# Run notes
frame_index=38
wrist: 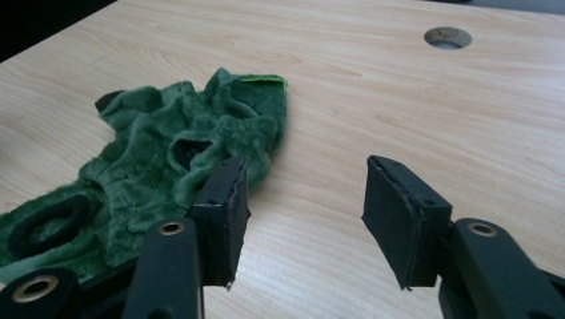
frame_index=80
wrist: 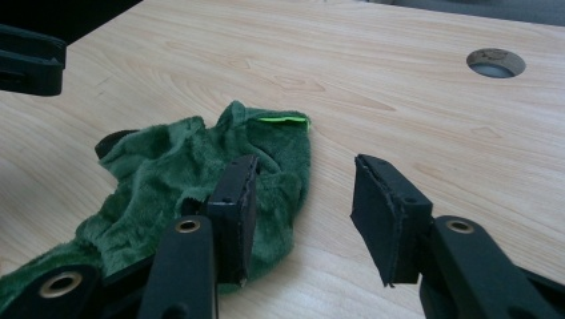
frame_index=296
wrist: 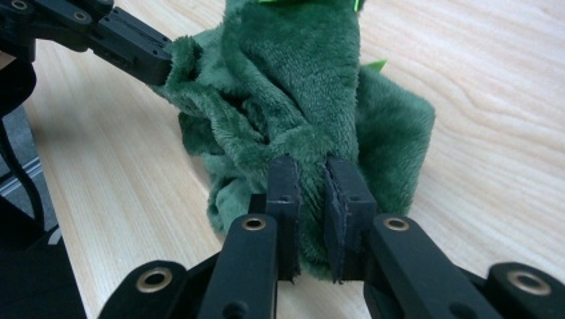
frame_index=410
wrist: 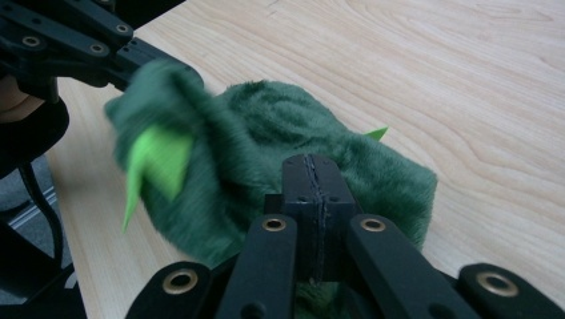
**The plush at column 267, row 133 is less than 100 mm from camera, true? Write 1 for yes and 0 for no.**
0

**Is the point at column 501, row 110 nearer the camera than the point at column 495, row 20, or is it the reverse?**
point at column 501, row 110

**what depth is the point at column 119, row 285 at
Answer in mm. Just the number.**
190

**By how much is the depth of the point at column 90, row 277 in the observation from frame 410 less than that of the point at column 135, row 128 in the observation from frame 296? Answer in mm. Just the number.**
31

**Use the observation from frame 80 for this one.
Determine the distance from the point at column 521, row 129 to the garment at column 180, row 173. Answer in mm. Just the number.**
275

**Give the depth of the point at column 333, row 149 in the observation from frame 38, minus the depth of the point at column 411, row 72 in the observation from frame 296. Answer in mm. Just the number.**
40

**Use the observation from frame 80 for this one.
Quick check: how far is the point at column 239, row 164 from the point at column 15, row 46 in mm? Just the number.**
206

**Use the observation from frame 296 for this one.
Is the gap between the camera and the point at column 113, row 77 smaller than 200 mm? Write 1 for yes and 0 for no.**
0

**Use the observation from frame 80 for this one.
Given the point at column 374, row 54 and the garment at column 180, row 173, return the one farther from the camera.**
point at column 374, row 54

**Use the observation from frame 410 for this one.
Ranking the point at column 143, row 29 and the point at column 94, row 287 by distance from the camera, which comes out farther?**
point at column 143, row 29

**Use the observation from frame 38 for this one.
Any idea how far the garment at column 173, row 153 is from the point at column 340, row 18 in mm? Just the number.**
293

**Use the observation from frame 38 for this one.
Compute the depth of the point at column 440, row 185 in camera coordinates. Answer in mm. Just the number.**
210

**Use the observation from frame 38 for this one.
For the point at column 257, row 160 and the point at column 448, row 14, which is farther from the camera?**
point at column 448, row 14

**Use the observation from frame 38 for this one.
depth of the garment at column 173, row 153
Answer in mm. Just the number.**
230

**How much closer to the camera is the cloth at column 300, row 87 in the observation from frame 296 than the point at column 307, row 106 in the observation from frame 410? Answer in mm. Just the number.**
74

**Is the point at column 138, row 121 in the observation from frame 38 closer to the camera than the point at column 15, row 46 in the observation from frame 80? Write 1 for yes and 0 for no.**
0

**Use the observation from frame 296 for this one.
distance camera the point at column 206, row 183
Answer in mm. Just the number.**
187

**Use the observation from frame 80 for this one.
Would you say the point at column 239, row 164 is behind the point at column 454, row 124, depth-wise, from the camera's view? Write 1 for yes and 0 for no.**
0

